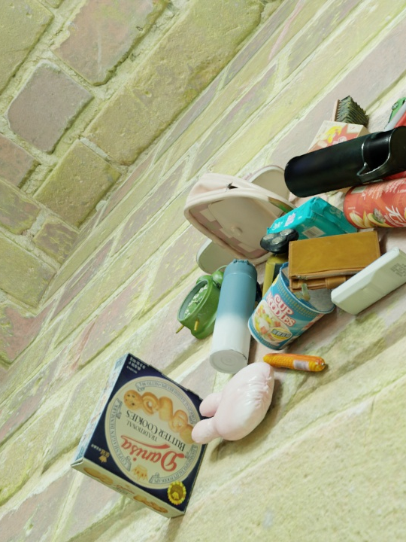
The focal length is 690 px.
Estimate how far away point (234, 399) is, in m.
0.980
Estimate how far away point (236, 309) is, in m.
1.143
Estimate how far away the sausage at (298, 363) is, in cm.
98.1
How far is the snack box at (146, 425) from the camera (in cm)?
102.5
